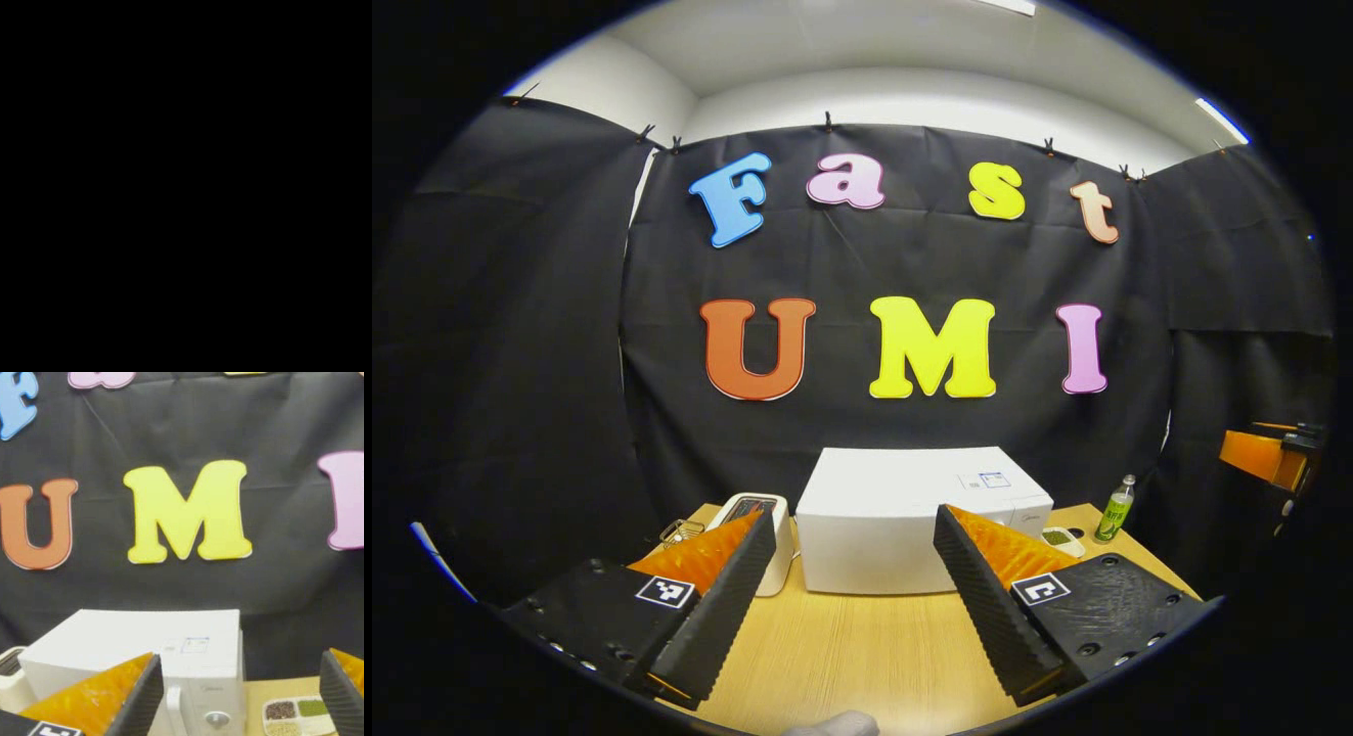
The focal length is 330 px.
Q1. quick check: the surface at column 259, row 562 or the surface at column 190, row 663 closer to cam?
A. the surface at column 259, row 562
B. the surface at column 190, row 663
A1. B

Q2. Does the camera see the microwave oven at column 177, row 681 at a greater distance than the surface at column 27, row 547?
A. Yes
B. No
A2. B

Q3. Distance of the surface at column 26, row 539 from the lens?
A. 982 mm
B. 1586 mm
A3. A

